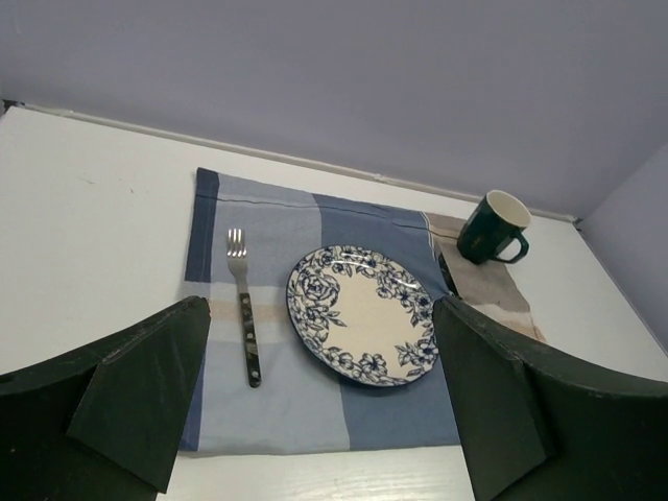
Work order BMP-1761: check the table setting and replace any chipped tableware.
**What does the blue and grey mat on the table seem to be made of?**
It seems to be made of woven fabric.

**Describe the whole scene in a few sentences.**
A simple place setting is laid out on a white table against a plain greyish wall. A fork and a floral-patterned plate rest on a striped cloth, with a dark green mug near the back right. Two dark gripper fingers reach in from the lower left and lower right.

**Which one is farther, camera-wise: the plate at (360, 327) or the spot at (192, 467)?**
the plate at (360, 327)

**Need to know if the spot at (559, 300) is further from the camera than the spot at (253, 429).**
yes

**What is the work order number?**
BMP-1761

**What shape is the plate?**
The plate is round.

